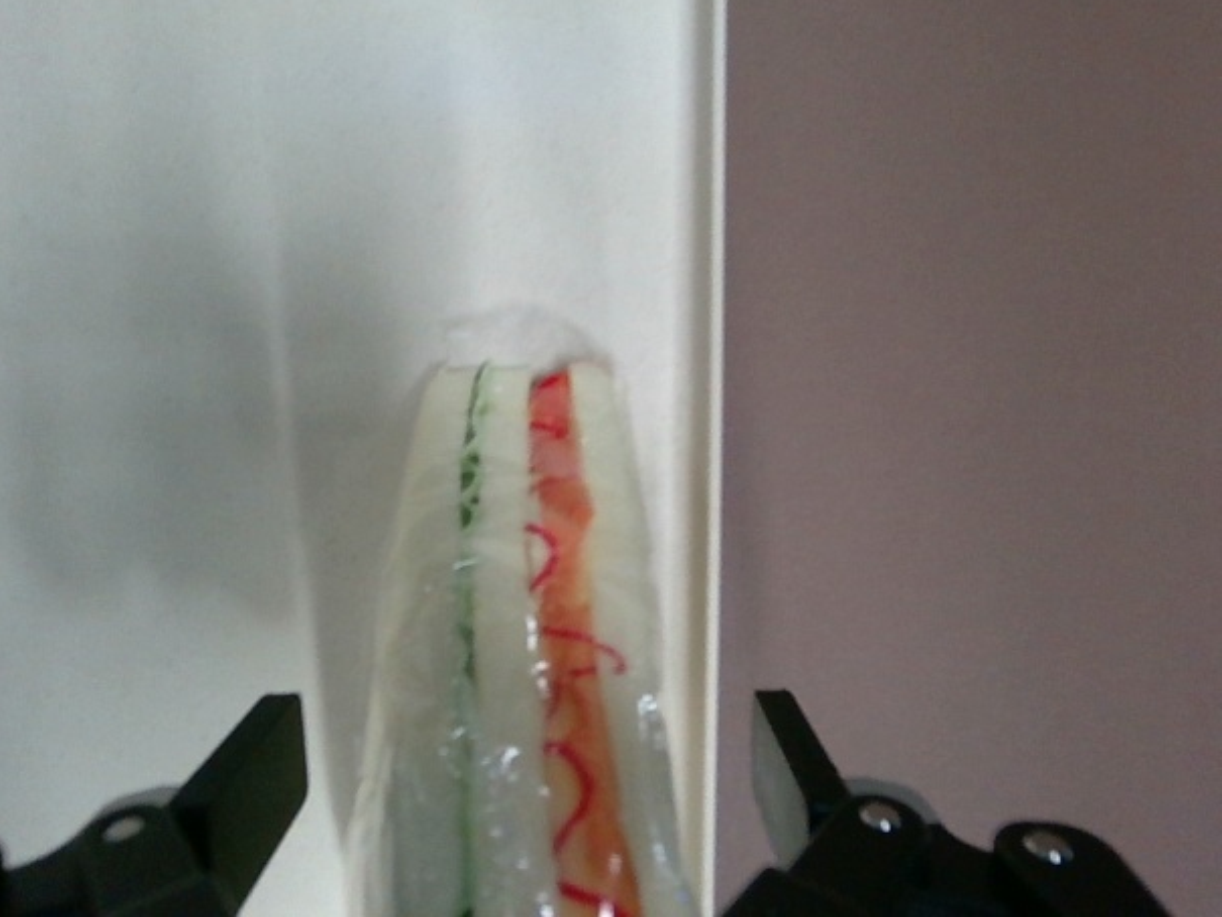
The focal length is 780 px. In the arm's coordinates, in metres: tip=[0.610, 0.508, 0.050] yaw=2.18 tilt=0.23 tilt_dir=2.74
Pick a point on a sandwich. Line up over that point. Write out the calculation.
Sandwich: pixel (526, 655)
Spot straight below the gripper: (535, 700)
Error right in the picture ≈ -0.004 m
Error up in the picture ≈ 0.014 m
Picture right, in the arm's axes = (cos(yaw), sin(yaw)) = (cos(2.18), sin(2.18)) = (-0.572, 0.820)
Picture up, in the arm's axes = (-sin(yaw), cos(yaw)) = (-0.820, -0.572)
Move = error right × picture right + error up × picture up = -0.004 × (-0.572, 0.820) + 0.014 × (-0.820, -0.572) = (-0.009, -0.011) m
New position = tip + move = (0.610, 0.508) + (-0.009, -0.011) = (0.601, 0.497) m
Length of the move = √((-0.009)² + (-0.011)²) = 0.014 m
Lined up before the move (within 0.02 m)? 0.014 < 0.02, so yes
